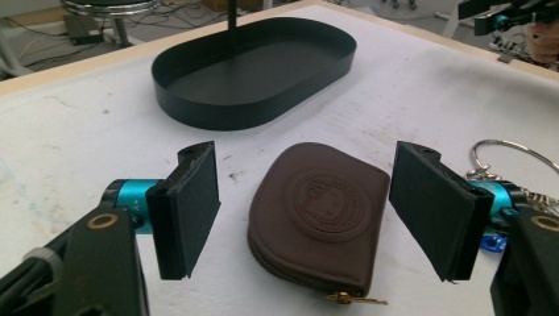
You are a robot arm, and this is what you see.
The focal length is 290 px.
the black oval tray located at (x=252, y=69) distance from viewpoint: 14.9in
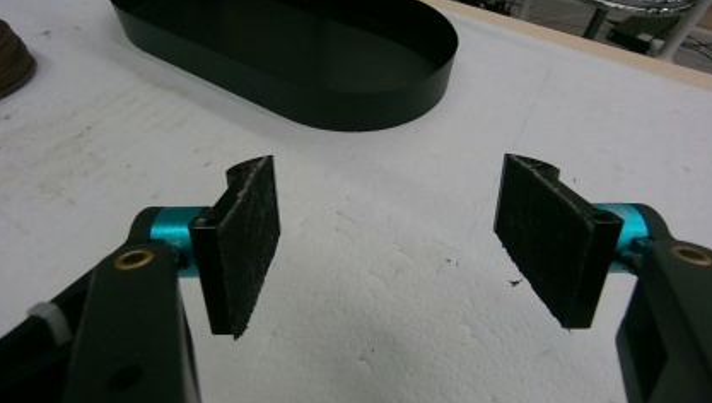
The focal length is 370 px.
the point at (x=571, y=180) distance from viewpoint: 8.6in
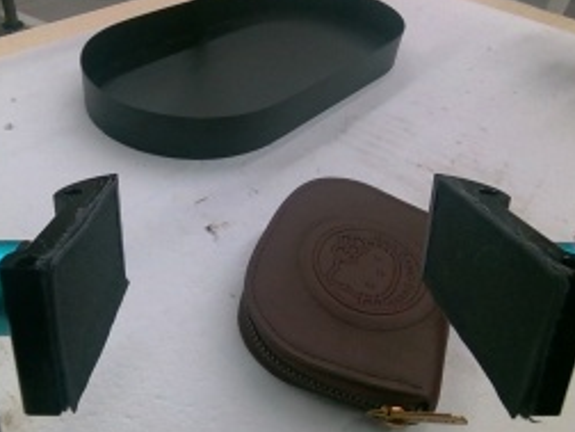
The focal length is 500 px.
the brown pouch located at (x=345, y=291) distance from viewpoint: 8.1in
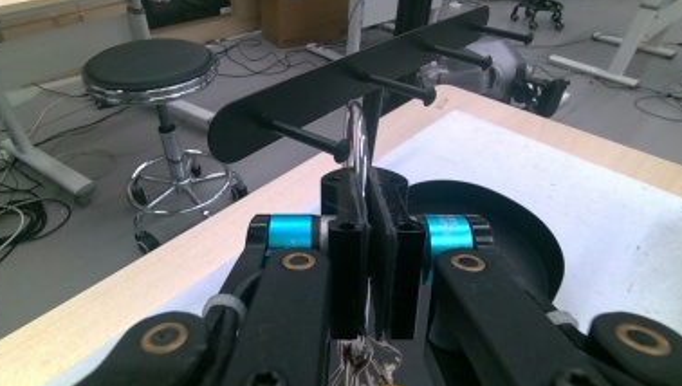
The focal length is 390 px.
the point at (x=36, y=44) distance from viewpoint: 50.3in
